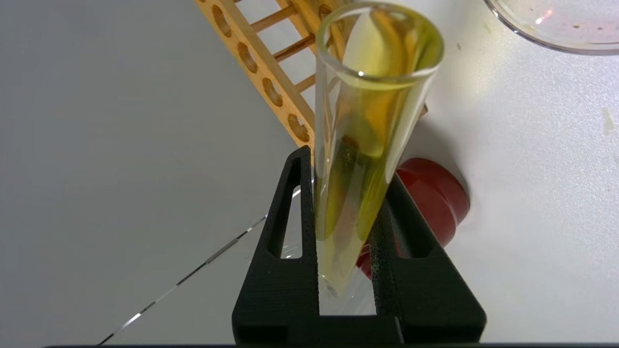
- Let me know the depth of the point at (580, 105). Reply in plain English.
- I'd estimate 16.0 cm.
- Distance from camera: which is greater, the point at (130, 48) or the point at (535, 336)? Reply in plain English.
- Probably the point at (130, 48).
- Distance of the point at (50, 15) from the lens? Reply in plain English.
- Somewhere near 36.9 cm.
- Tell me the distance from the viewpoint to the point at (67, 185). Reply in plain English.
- Close to 35.7 cm.
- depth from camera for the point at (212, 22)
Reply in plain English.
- 22.9 cm from the camera.
